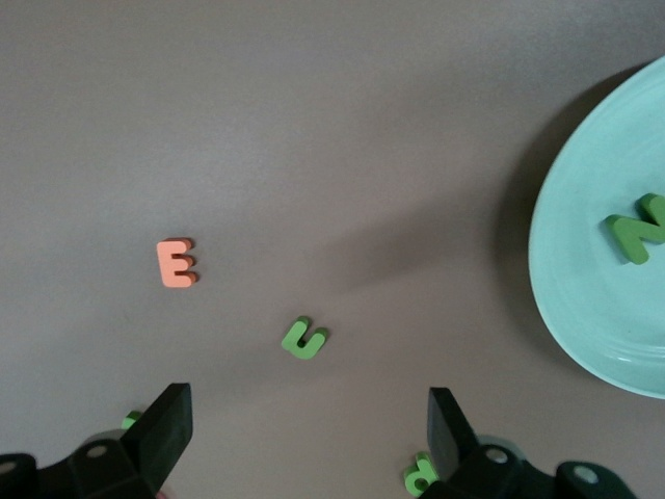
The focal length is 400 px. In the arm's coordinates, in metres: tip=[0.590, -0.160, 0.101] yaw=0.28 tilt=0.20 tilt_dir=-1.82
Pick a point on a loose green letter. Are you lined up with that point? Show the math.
Loose green letter: at (302, 340)
Spot straight below the gripper: (336, 306)
Gap right in the image: about -0.023 m
Gap up in the image: about -0.026 m
Image right, in the arm's axes = (cos(yaw), sin(yaw)) = (cos(0.28), sin(0.28)) = (0.961, 0.276)
Image up, in the arm's axes = (-sin(yaw), cos(yaw)) = (-0.276, 0.961)
Move = gap right * image right + gap up * image up = -0.023 * (0.961, 0.276) + (-0.026) * (-0.276, 0.961) = (-0.015, -0.031) m
New position = tip + move = (0.590, -0.160) + (-0.015, -0.031) = (0.575, -0.191) m
Length of the move = sqrt((-0.015)^2 + (-0.031)^2) = 0.034 m
Lined up (within 0.02 m)? 0.034 >= 0.02, so no
